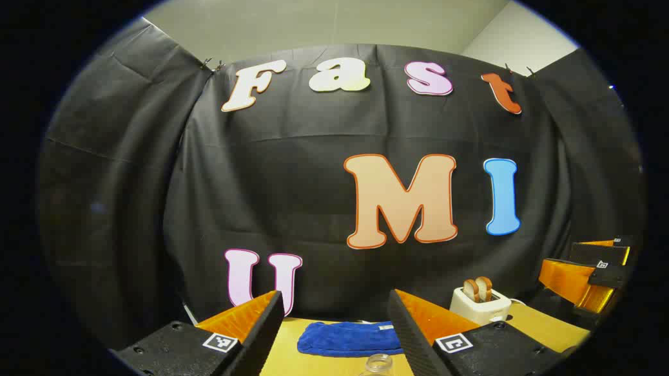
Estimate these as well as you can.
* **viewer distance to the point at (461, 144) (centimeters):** 58.1
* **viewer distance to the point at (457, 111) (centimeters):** 60.5
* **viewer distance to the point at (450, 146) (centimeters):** 58.3
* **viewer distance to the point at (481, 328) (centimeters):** 5.6
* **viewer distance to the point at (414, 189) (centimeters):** 56.1
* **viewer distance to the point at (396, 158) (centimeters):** 59.3
